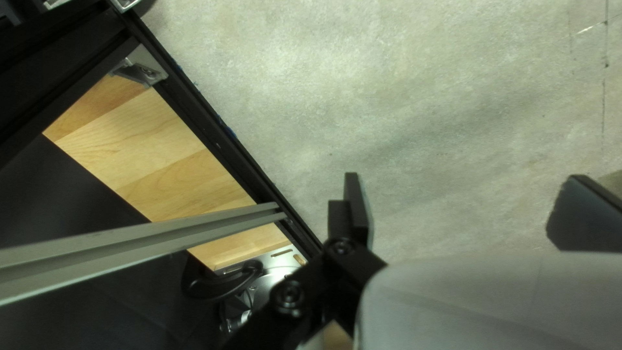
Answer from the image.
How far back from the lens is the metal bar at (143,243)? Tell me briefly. Relative to the camera, the metal bar at (143,243) sits at a depth of 188 millimeters.
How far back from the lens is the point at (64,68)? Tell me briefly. Relative to the camera, the point at (64,68) sits at a depth of 181 millimeters.
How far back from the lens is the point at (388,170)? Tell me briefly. Relative to the camera, the point at (388,170) sits at a depth of 353 millimeters.
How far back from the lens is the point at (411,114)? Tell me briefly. Relative to the camera, the point at (411,114) sits at a depth of 309 millimeters.
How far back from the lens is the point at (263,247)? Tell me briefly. Relative to the camera, the point at (263,247) sits at a depth of 438 millimeters.
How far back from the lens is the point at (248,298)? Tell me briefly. Relative to the camera, the point at (248,298) sits at a depth of 486 millimeters.
